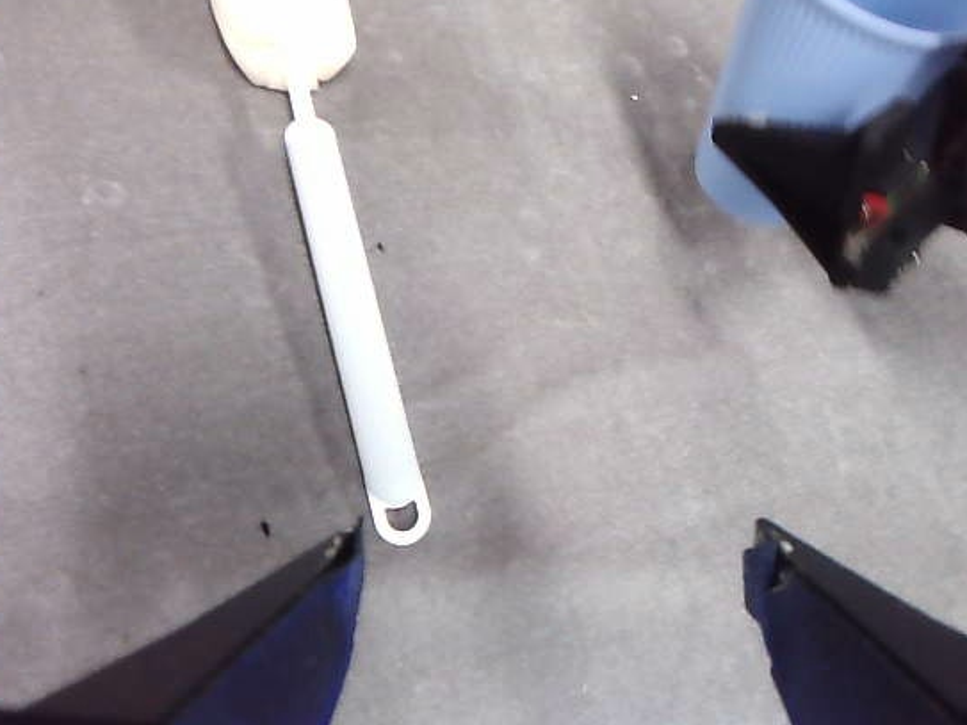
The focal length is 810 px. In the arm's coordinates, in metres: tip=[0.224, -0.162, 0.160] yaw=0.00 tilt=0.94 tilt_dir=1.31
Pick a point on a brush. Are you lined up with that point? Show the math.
Brush: at (349, 350)
Spot straight below the gripper: (404, 702)
Gap right in the picture ≈ -0.033 m
Gap up in the picture ≈ 0.111 m
Picture right, in the arm's axes = (cos(yaw), sin(yaw)) = (cos(0.00), sin(0.00)) = (1.000, 0.000)
Picture up, in the arm's axes = (-sin(yaw), cos(yaw)) = (0.000, 1.000)
Move = gap right × picture right + gap up × picture up = -0.033 × (1.000, 0.000) + 0.111 × (0.000, 1.000) = (-0.033, 0.111) m
New position = tip + move = (0.224, -0.162) + (-0.033, 0.111) = (0.191, -0.051) m
Length of the move = √((-0.033)² + 0.111²) = 0.116 m
Lined up (within 0.02 m)? 0.116 ≥ 0.02, so no
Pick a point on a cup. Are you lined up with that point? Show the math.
Cup: at (830, 65)
Spot straight below the gripper: (404, 702)
Gap right in the picture ≈ 0.103 m
Gap up in the picture ≈ 0.186 m
Picture right, in the arm's axes = (cos(yaw), sin(yaw)) = (cos(0.00), sin(0.00)) = (1.000, 0.000)
Picture up, in the arm's axes = (-sin(yaw), cos(yaw)) = (0.000, 1.000)
Move = gap right × picture right + gap up × picture up = 0.103 × (1.000, 0.000) + 0.186 × (0.000, 1.000) = (0.103, 0.186) m
New position = tip + move = (0.224, -0.162) + (0.103, 0.186) = (0.327, 0.024) m
Length of the move = √(0.103² + 0.186²) = 0.213 m
Lined up (within 0.02 m)? 0.213 ≥ 0.02, so no
